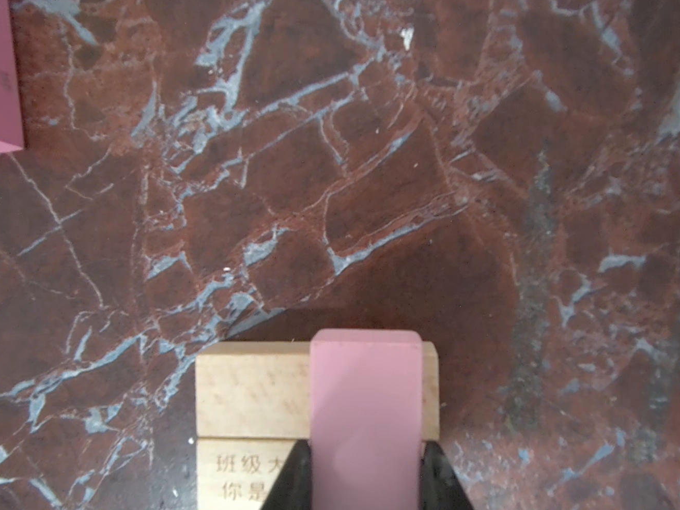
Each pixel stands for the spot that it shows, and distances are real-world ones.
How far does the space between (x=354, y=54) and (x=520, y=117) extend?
0.194ft

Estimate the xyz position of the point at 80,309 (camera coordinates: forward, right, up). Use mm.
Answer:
(133, -93, -18)

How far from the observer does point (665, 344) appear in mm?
107

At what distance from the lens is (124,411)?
0.132m

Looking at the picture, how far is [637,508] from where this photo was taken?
109 mm

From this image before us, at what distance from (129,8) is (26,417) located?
144 millimetres

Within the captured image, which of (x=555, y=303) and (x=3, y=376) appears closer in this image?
(x=555, y=303)

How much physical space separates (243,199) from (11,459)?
126 mm

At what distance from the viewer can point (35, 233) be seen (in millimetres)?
135

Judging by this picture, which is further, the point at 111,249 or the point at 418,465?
the point at 111,249

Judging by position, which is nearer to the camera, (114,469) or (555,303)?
(555,303)

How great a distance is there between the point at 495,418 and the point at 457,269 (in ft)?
0.159

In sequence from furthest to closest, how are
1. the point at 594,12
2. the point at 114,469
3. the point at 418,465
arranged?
the point at 114,469 > the point at 594,12 > the point at 418,465

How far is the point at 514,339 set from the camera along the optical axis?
0.373ft

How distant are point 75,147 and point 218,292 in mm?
72

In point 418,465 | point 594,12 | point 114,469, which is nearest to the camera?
point 418,465

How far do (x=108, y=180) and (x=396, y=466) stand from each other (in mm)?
130

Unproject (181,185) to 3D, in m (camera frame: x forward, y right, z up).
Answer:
(0.128, -0.056, 0.023)

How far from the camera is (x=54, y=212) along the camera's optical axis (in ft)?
0.440

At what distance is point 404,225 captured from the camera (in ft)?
0.388

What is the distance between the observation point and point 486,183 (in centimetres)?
11.5

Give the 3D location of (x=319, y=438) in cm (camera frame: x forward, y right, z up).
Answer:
(9.1, -0.5, -4.4)

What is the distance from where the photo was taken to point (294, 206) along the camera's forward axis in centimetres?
12.3
